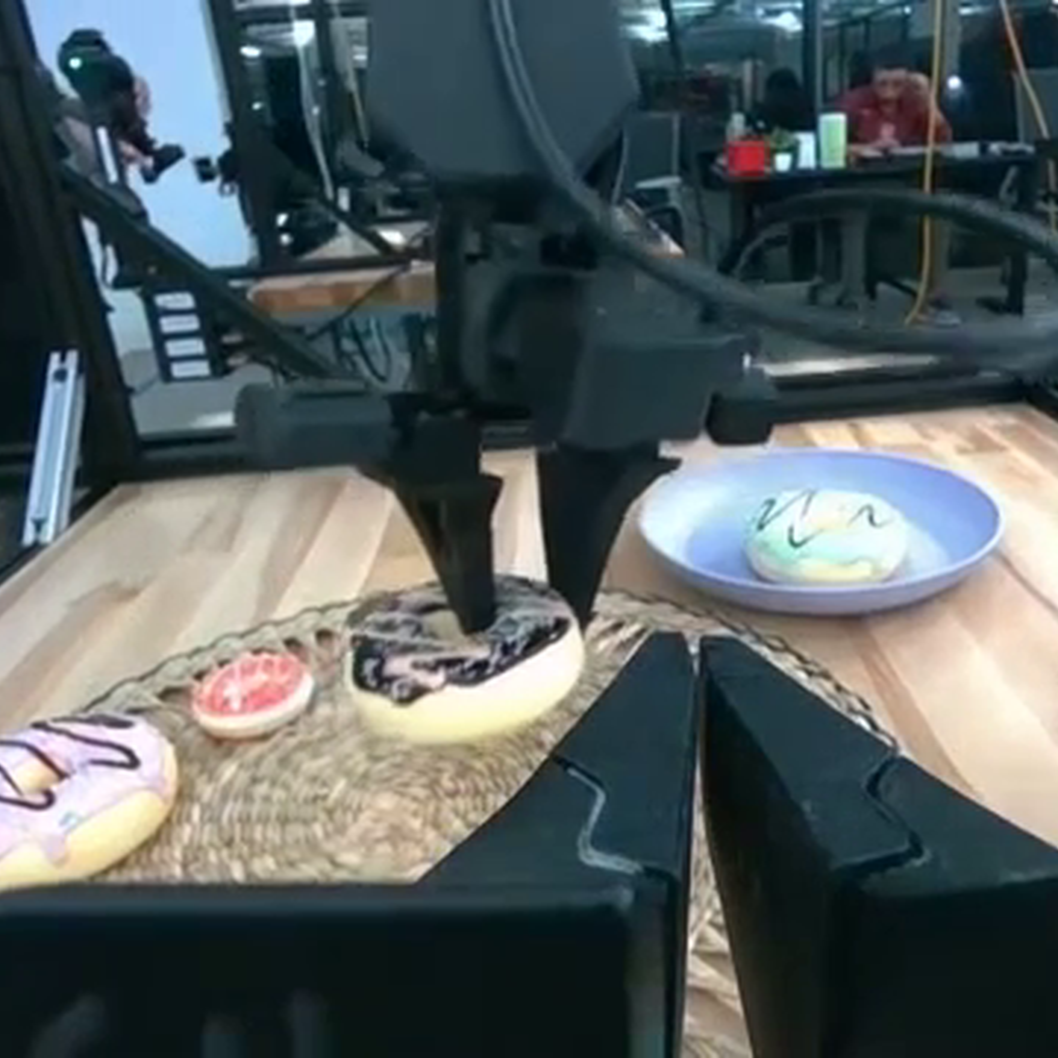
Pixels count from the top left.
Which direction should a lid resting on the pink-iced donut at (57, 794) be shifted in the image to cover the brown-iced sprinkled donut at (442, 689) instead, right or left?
Right.

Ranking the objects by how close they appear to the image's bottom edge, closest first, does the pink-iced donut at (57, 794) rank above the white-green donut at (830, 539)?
Yes.

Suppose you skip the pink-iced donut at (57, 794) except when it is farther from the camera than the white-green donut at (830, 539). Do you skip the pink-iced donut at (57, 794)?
Yes.

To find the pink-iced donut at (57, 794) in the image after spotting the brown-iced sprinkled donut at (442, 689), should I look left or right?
Left.

